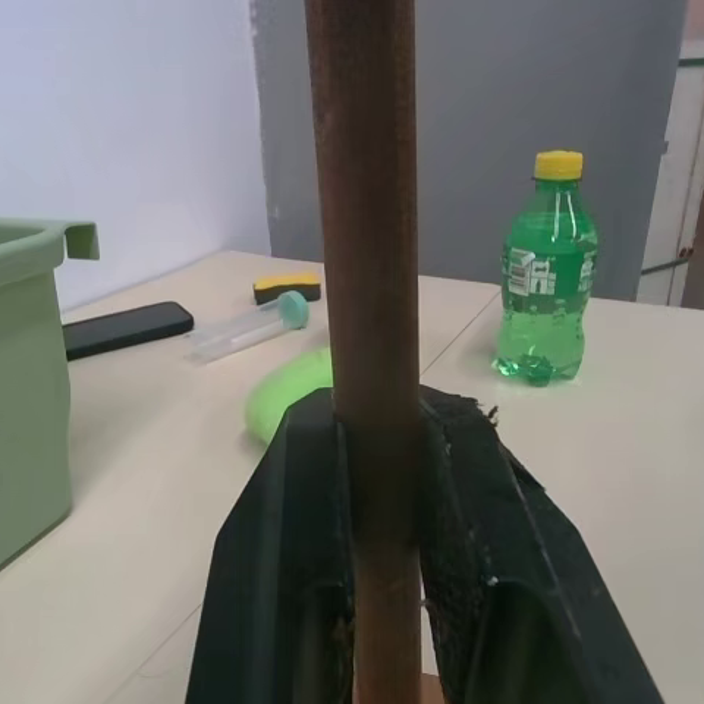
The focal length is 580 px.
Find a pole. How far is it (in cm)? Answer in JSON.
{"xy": [361, 220], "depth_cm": 7.0}
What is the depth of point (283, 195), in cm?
90.1
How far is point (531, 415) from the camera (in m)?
0.384
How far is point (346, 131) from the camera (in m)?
0.067
